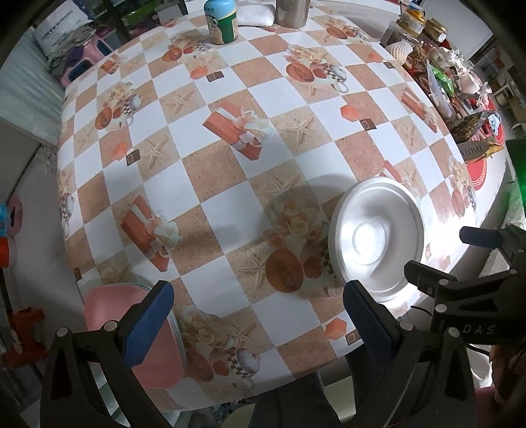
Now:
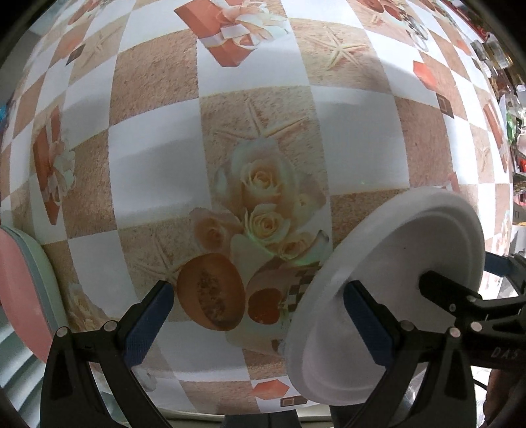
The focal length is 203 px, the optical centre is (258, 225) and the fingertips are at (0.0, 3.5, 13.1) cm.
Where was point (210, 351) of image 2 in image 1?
[291, 310]
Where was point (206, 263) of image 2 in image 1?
[277, 255]
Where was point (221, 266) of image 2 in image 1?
[284, 253]
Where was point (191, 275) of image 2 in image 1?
[271, 263]
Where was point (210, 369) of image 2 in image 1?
[294, 326]
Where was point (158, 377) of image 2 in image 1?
[261, 353]
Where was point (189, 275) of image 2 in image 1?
[271, 264]
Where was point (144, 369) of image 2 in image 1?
[250, 350]
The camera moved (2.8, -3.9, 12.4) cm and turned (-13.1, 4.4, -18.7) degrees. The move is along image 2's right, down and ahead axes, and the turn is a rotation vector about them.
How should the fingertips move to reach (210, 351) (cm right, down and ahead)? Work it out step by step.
Match in image 1: (291, 310)
Lens distortion: too large to triangulate
Depth ≈ 12.1 cm
Right of the camera ≈ -3.5 cm
Down from the camera ≈ 9.0 cm
From the fingertips = (right, down, depth) − fingertips = (-3.5, 9.0, 12.1) − (0.0, 3.5, 13.1) = (-3.5, 5.5, -1.0) cm
If I closed now, would that point be between the fingertips? no
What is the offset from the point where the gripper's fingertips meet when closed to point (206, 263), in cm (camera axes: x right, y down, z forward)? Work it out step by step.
Match in image 1: (277, 255)
Lens distortion: small
Corrected for the turn = (277, 255) rotated by (13.1, -4.4, 18.7) degrees = (258, 211)
Disparity in x = 258 − 206 = 52 px
Pixels from centre = 258 − 258 = 0 px
Depth = (focal length × move right − pixels from centre × move ahead) ÷ disparity = (203 × 2.8 − 0 × 12.4) ÷ 52 = (568.4 − 0) ÷ 52 = 568.4 ÷ 52 = 10.9 cm
Right of the camera ≈ -2.9 cm
Down from the camera ≈ 2.2 cm
From the fingertips = (right, down, depth) − fingertips = (-2.9, 2.2, 10.9) − (0.0, 3.5, 13.1) = (-2.9, -1.3, -2.2) cm
If I closed now, would that point be between the fingertips? no
